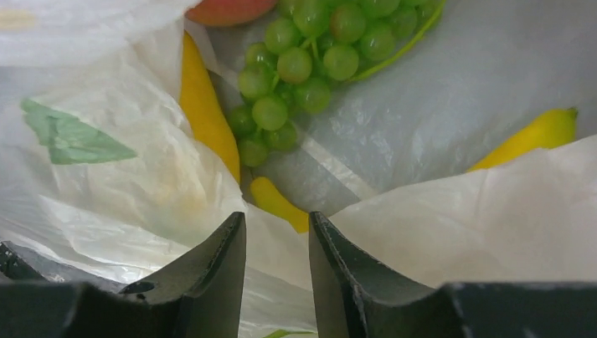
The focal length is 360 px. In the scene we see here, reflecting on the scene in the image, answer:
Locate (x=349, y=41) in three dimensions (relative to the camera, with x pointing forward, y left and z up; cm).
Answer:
(18.8, -2.6, 6.5)

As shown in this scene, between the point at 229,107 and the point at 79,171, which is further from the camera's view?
the point at 229,107

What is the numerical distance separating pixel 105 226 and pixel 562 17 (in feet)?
0.802

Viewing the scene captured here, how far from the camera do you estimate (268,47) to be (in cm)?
19.4

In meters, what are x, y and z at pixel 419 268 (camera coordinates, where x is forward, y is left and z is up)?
(0.151, -0.050, -0.041)

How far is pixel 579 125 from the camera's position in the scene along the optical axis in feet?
0.632

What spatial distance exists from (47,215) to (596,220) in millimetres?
244

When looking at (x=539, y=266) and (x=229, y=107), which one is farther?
(x=229, y=107)

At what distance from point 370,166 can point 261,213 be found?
0.260 feet

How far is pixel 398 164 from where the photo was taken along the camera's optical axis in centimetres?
20.7

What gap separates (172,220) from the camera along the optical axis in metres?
0.144

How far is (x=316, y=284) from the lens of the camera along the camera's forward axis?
0.117 meters

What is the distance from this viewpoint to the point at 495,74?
0.660 feet

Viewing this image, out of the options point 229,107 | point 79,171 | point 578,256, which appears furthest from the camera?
point 229,107

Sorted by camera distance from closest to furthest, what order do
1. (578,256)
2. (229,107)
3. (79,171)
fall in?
1. (79,171)
2. (578,256)
3. (229,107)

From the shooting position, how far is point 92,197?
13.9 cm

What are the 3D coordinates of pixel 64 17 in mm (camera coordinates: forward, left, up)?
(127, 85, 55)

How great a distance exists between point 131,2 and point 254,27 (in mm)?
108

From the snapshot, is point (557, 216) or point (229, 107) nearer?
point (557, 216)

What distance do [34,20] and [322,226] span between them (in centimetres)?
12.7

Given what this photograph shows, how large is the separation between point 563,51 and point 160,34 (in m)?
0.200

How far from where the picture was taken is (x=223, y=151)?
0.182 metres

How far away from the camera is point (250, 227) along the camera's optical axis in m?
0.153
